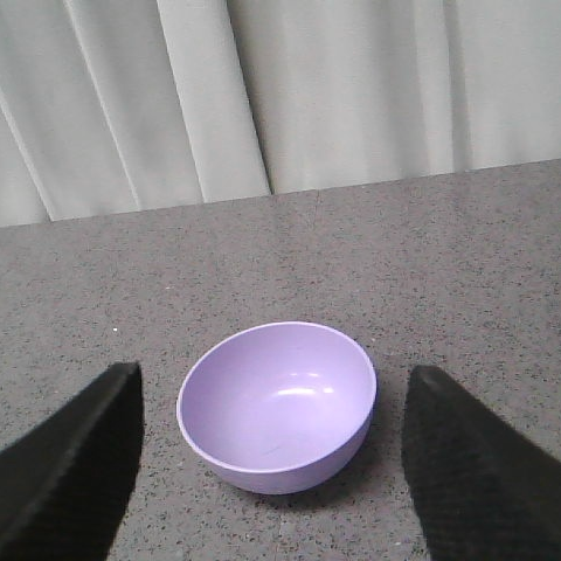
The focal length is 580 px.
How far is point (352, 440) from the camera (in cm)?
34.2
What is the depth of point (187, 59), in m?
0.687
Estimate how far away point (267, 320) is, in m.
0.545
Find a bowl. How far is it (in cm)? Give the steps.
Location: (274, 403)
Endpoints: (213, 471), (347, 337)
Size in the image = √((347 − 213)² + (471 − 337)²) = 190 px
True size ≈ 13.0 cm
Depth = focal length × true size ÷ size in the image = 580 × 13.0 ÷ 190 = 39.7 cm
